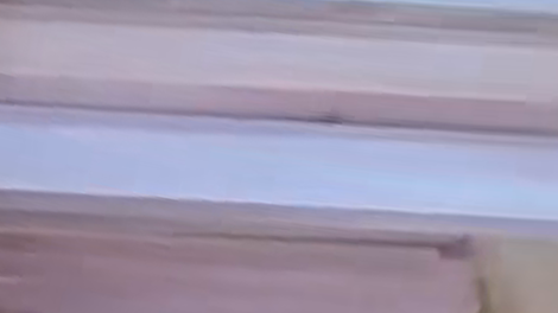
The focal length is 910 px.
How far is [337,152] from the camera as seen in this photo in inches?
18.97

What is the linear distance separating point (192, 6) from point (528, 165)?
204 millimetres

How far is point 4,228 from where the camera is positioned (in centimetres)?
44.9

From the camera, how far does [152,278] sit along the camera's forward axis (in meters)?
0.48

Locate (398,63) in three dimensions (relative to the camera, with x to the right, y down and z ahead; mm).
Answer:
(66, -52, 515)

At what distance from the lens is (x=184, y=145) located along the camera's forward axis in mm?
471

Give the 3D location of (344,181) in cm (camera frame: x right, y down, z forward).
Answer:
(3.3, 1.3, 46.1)

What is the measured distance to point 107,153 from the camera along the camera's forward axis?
46.3 cm

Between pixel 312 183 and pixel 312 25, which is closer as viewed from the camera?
pixel 312 183

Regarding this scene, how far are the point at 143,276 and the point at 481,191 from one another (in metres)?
0.18

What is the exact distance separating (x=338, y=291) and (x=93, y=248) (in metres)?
0.14

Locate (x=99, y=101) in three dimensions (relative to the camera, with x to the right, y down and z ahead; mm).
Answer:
(-96, -29, 481)

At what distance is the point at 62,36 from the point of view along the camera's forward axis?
19.56 inches

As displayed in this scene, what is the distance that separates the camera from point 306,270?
1.588ft

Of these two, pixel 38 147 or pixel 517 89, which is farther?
pixel 517 89

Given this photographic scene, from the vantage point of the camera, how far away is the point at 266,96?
0.49 m

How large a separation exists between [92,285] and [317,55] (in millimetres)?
179

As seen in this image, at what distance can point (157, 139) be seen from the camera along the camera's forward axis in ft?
1.55

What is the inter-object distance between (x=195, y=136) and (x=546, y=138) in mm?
191

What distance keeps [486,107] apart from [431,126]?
31 mm

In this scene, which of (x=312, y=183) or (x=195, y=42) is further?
(x=195, y=42)
